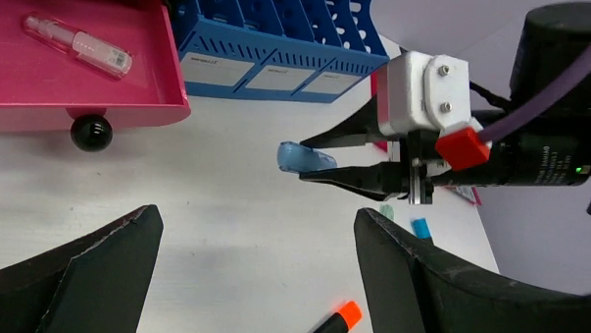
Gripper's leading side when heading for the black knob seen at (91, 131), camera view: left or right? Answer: Left.
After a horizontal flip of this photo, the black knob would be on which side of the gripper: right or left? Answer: Right.
